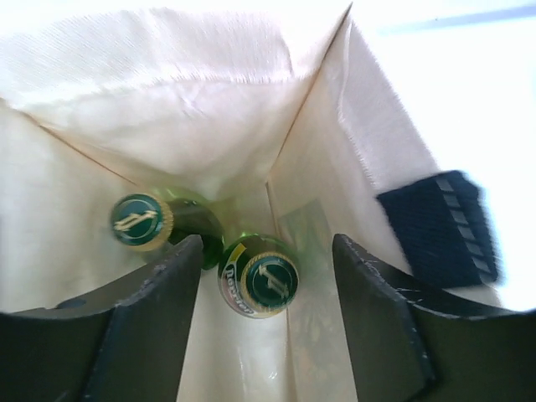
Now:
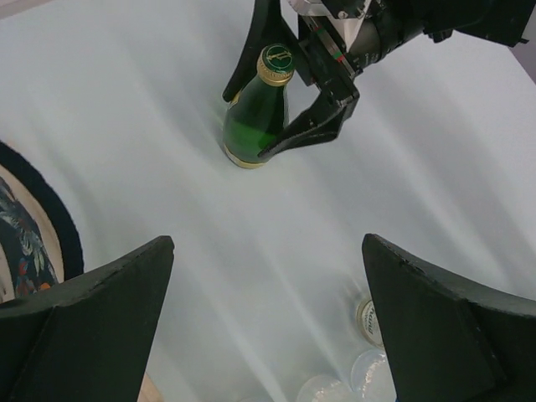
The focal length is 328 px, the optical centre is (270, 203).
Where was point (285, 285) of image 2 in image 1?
out of view
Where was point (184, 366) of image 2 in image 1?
out of view
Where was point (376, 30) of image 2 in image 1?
out of view
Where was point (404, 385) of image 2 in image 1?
on the gripper
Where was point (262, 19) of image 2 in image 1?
moved
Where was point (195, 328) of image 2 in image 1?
out of view
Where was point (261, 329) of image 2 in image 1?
out of view
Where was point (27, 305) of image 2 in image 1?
on the gripper
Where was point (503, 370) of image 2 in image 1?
on the gripper
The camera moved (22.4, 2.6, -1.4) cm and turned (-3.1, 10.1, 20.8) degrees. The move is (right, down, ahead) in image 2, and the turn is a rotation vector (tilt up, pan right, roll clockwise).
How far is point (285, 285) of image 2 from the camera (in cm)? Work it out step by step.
Same point in image 1: out of view, so can't triangulate
Depth ≈ 39.3 cm
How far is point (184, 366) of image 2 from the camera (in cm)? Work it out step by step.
Same point in image 1: out of view, so can't triangulate
Depth ≈ 35.6 cm
